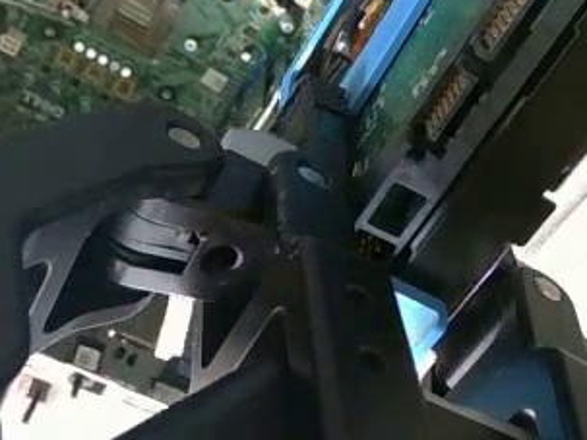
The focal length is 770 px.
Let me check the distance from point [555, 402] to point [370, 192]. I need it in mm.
approx 45 mm

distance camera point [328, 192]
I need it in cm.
Around 11.6 cm.

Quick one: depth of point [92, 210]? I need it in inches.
It's about 3.7 in away.

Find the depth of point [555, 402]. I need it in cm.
I'd estimate 9.2 cm.

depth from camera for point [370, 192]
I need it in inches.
It's 4.8 in away.

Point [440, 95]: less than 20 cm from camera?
yes

